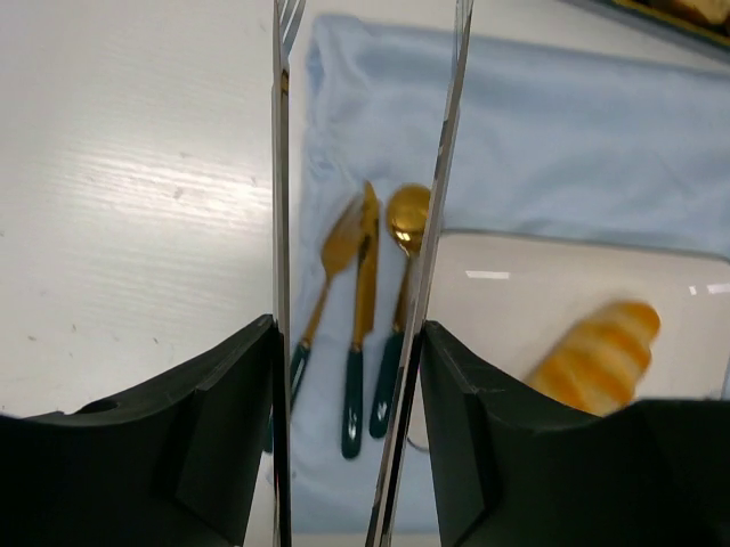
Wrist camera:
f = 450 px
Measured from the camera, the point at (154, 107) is 280mm away.
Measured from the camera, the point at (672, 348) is 338mm away.
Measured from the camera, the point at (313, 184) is 290mm away.
